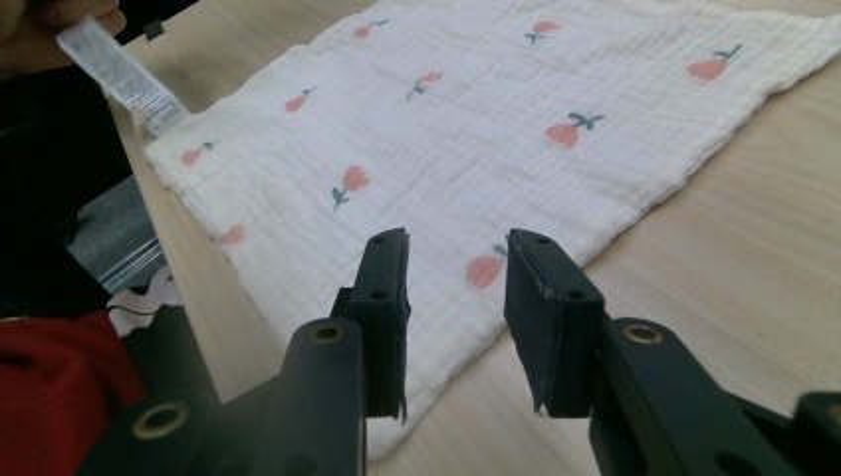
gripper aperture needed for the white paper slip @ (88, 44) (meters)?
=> 0.029 metres
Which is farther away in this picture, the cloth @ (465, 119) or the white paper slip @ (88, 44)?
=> the white paper slip
